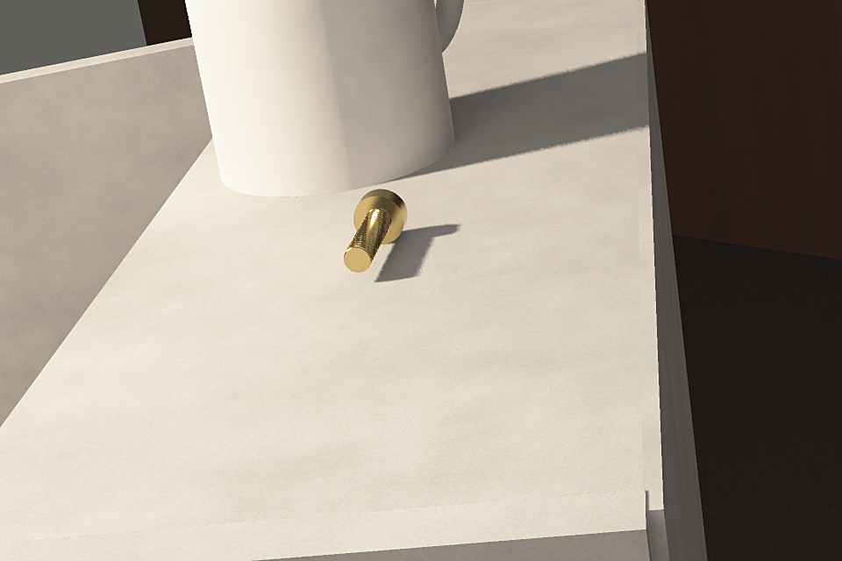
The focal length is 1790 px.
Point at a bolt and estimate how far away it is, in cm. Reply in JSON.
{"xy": [374, 227], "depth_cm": 51.1}
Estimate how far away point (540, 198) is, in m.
0.546
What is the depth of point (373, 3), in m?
0.568
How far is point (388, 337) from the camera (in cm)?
46.1
